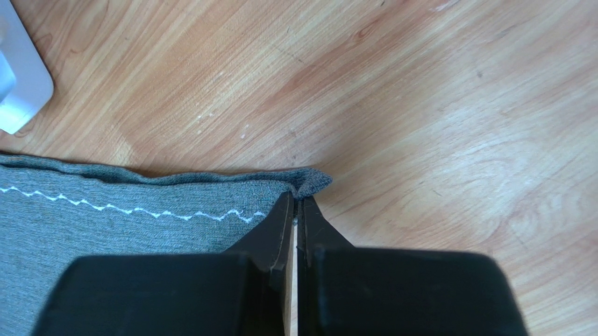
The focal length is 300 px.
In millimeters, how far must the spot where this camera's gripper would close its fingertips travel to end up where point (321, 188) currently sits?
15

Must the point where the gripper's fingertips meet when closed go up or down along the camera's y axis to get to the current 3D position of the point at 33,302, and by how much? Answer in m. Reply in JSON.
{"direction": "down", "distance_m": 0.097}

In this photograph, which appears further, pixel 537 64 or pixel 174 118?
pixel 174 118

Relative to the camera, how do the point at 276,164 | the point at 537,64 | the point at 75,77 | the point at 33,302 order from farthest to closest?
the point at 33,302 > the point at 75,77 > the point at 276,164 > the point at 537,64

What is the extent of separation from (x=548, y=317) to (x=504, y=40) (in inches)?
4.80

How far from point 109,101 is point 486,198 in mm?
208

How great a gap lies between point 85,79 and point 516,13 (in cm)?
22.2

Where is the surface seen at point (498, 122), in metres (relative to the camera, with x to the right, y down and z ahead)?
(0.083, -0.018, 0.122)

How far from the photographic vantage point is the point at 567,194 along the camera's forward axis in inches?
4.75

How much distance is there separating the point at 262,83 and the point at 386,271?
130 mm

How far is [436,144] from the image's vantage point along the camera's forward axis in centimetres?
13.1

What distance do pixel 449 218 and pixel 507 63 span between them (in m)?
0.068

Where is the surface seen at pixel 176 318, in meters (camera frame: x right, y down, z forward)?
(-0.012, 0.015, 0.030)

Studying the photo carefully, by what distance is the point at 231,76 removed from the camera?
153 millimetres

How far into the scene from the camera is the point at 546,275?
0.426 feet

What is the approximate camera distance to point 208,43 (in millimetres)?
152

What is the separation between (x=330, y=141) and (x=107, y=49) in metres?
0.139

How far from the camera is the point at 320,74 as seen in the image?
5.48 inches

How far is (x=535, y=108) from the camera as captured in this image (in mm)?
117

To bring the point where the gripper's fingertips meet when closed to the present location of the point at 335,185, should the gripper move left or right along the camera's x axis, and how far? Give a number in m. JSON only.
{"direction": "right", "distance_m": 0.020}

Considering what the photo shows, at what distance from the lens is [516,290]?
13.5 cm

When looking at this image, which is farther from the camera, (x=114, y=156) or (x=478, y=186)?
(x=114, y=156)

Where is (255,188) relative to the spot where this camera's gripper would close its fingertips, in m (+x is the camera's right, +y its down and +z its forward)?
(-0.020, -0.006, 0.010)

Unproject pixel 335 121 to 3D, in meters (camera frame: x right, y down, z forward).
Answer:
(0.019, -0.021, 0.142)

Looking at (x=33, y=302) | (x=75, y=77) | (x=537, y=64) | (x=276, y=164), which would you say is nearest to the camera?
(x=537, y=64)

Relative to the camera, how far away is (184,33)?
0.155 metres

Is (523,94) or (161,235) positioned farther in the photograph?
(161,235)
